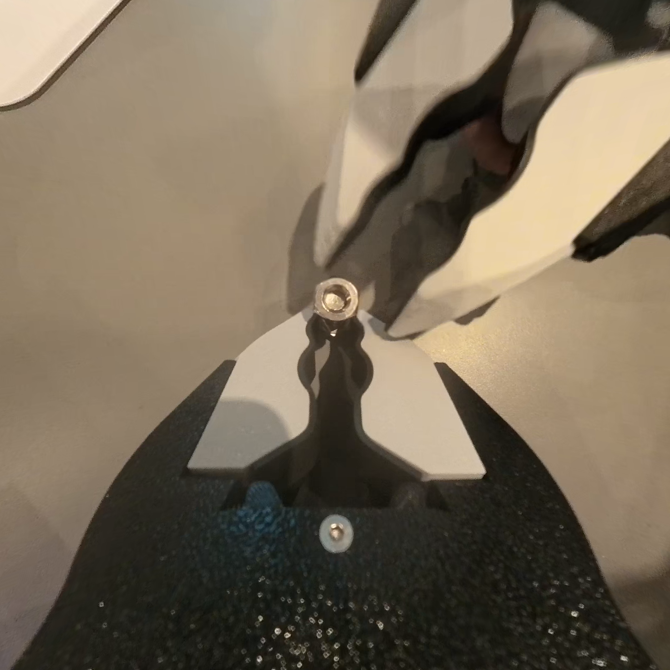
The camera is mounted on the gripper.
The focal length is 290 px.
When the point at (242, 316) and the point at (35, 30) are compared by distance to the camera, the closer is the point at (242, 316).
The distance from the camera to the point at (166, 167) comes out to 16.4 centimeters.
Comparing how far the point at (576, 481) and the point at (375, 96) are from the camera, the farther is the point at (576, 481).
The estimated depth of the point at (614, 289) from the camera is 15.1 centimeters.
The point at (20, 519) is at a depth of 12.8 centimeters.
